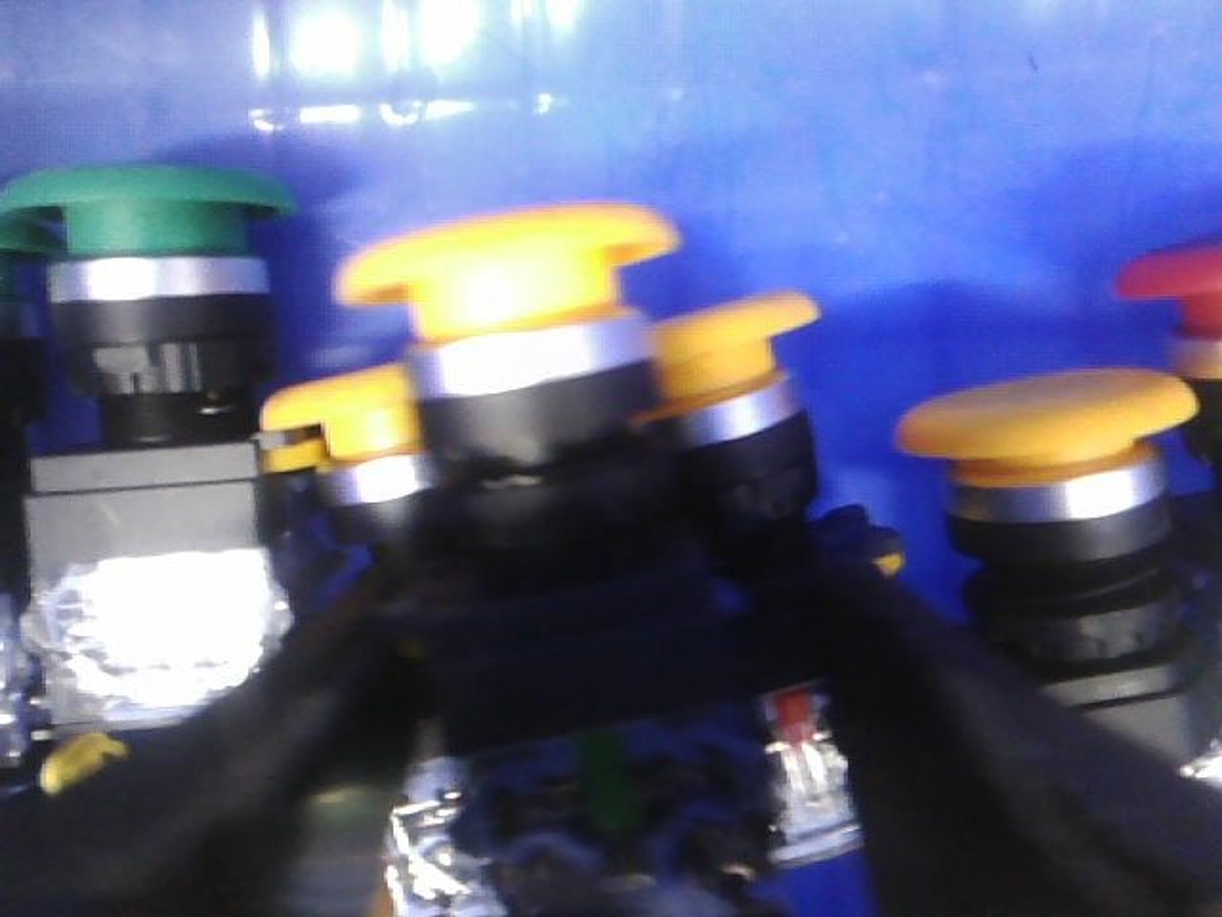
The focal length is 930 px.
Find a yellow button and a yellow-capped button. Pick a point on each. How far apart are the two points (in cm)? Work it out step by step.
Yellow button: at (363, 409), depth ≈ 12.4 cm
Yellow-capped button: at (524, 268), depth ≈ 9.6 cm
Gap across the image ≈ 2.8 cm
Depth gap = 12.4 − 9.6 = 2.8 cm
Total distance = √(gap across the image² + depth gap²) = √(2.8² + 2.8²) = 4.0 cm
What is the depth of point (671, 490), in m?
0.104
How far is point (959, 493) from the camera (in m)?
0.133
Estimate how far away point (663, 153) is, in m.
0.152
